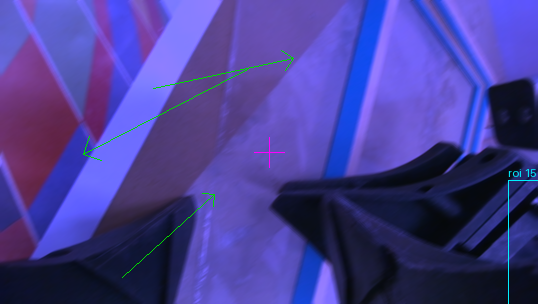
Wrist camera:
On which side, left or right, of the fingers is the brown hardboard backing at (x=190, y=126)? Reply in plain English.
Left, that's it.
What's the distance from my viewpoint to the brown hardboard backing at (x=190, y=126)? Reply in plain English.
I'd say 14.8cm.
